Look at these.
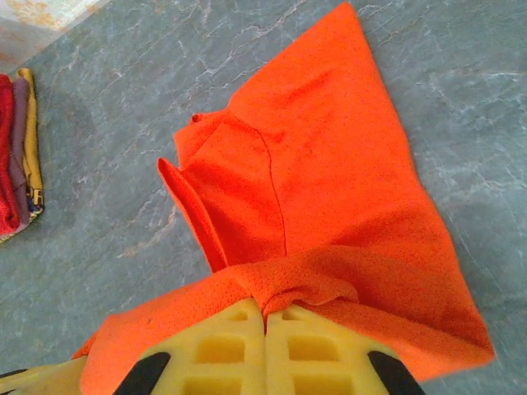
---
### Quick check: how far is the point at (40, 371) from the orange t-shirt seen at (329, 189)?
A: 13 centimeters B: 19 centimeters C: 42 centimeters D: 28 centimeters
B

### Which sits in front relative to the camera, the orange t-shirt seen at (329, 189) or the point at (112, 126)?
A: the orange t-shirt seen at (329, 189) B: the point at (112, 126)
A

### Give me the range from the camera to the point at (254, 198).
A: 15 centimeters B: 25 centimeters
B

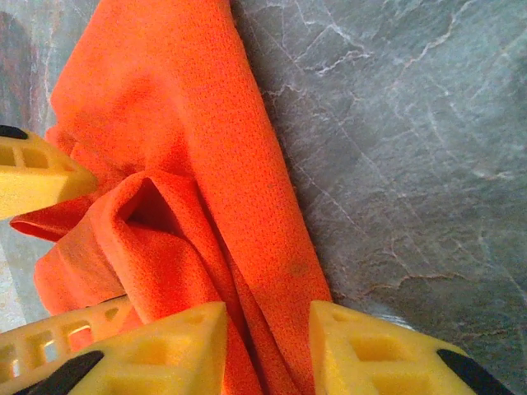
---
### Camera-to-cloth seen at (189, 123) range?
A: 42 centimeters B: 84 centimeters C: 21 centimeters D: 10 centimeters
D

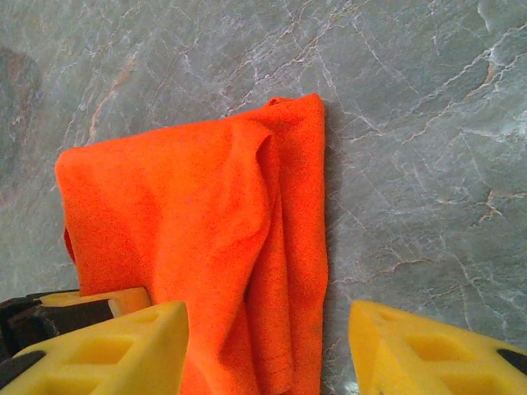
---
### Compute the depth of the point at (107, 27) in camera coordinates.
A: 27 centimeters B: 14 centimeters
A

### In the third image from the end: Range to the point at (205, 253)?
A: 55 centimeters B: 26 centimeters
B

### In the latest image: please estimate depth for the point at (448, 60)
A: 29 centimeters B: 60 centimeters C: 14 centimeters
C

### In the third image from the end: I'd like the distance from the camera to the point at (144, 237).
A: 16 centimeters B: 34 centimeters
B

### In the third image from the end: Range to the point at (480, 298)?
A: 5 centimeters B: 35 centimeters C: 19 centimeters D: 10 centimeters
C

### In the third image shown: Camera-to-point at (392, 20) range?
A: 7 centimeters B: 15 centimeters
B

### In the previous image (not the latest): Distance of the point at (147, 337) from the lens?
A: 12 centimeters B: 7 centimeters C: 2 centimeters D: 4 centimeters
B

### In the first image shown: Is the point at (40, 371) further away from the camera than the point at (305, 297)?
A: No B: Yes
B

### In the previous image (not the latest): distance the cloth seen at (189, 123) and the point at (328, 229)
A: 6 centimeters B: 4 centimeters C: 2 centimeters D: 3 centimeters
A

